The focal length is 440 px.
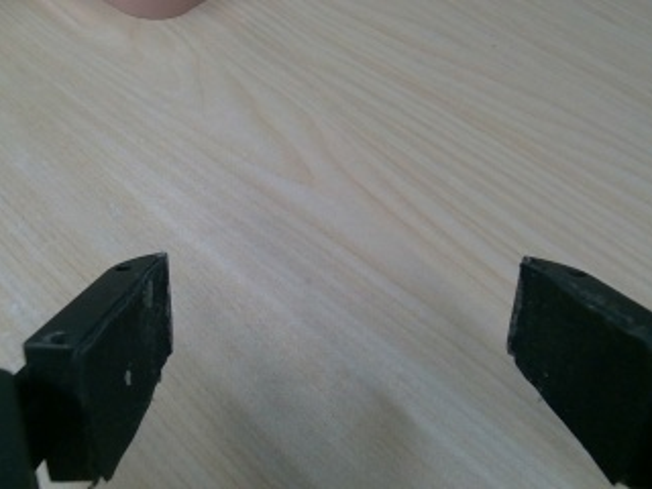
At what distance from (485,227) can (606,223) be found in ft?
0.173

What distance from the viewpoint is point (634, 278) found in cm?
17.0

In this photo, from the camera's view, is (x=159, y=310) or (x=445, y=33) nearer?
(x=159, y=310)

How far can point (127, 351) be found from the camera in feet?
0.238

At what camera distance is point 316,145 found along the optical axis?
17.5 cm

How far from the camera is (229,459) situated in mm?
113

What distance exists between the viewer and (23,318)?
0.120 m

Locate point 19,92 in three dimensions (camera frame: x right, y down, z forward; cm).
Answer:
(-11.7, -5.8, 16.0)

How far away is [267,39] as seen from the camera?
0.203 meters

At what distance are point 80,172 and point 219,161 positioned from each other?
0.157ft

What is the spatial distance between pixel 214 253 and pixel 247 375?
0.041 meters

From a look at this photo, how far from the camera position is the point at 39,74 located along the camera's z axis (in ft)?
0.548

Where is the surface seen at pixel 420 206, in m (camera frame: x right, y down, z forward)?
(0.035, -0.014, 0.168)

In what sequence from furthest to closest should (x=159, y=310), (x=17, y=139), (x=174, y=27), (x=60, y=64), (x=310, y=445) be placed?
(x=174, y=27) > (x=60, y=64) > (x=17, y=139) > (x=310, y=445) > (x=159, y=310)

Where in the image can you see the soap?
(155, 7)

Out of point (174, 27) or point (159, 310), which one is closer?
point (159, 310)

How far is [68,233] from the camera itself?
0.136 meters

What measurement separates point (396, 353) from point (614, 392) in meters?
0.069
